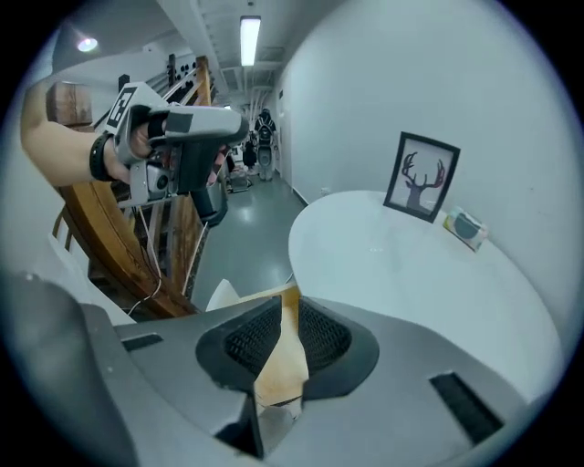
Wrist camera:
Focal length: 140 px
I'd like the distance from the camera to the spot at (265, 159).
245 cm
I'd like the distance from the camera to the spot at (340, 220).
30 cm
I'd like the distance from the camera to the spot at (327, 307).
9 cm
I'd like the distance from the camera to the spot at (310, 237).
26 cm
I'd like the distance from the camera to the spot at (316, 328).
9 cm
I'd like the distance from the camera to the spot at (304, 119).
139 cm
